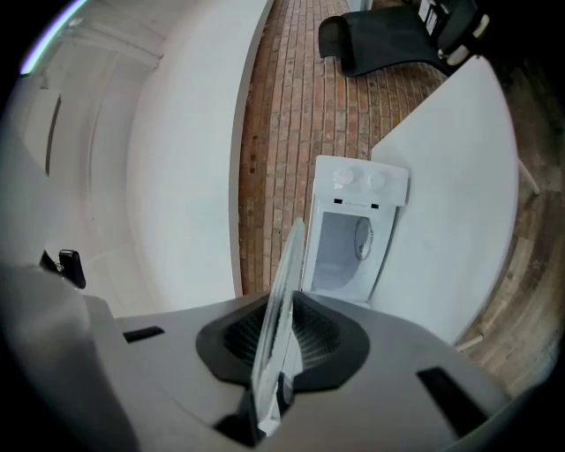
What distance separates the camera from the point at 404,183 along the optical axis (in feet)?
0.854

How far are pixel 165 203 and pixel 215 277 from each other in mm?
660

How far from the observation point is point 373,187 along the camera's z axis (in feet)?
0.931

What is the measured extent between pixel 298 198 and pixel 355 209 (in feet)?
1.264

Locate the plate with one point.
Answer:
(282, 291)

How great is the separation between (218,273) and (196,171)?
63.3 centimetres

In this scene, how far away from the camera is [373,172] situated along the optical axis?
27.5 centimetres

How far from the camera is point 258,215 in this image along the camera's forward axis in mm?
773

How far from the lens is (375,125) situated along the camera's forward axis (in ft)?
1.641

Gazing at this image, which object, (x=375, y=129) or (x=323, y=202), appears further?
(x=375, y=129)

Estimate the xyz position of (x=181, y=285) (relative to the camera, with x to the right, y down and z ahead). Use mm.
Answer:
(-925, 551, 971)

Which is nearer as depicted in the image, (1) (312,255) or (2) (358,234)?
(1) (312,255)

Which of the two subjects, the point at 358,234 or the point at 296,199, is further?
the point at 296,199

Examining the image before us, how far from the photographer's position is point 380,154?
0.440 metres

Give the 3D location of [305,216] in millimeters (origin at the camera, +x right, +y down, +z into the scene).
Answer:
(112, -42, 704)

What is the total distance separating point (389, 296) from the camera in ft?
0.954

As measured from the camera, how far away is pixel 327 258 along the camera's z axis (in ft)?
2.118

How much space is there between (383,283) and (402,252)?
4.93 inches
